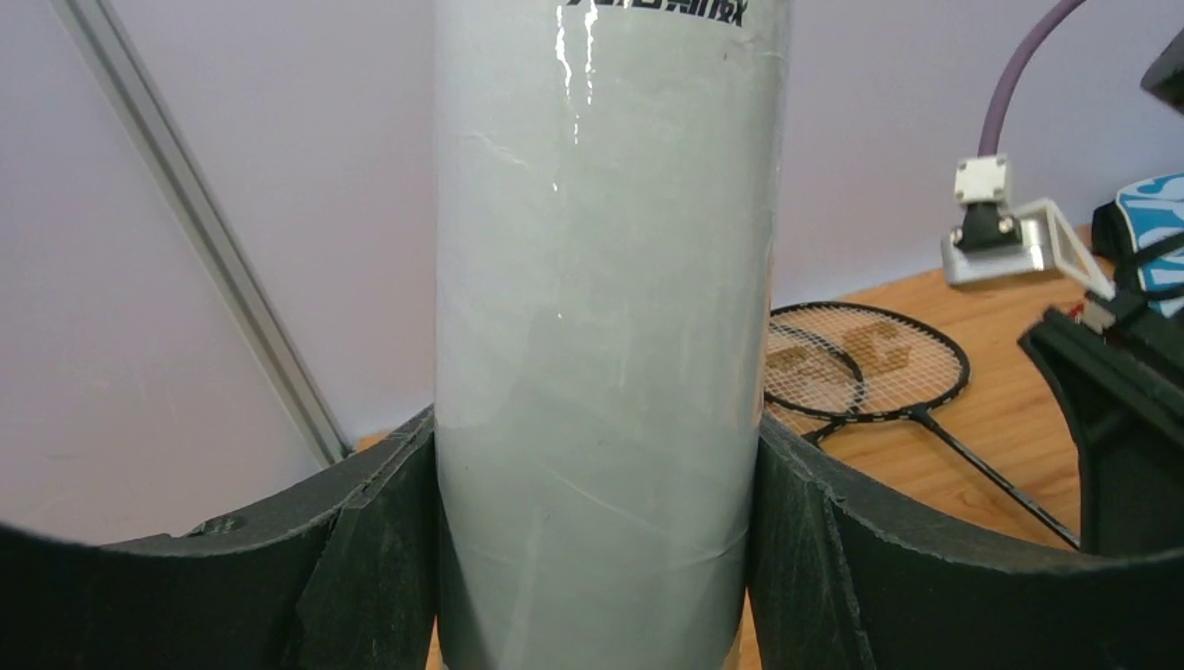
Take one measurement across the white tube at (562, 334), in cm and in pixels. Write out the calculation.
Real size ≈ 5.3 cm
Edge pixels: (437, 334), (761, 335)
Size in the image = √((761 − 437)² + (335 − 334)²) = 324 px
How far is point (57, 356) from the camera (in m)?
0.40
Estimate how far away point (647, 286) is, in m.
0.09
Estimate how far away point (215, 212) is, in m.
0.60
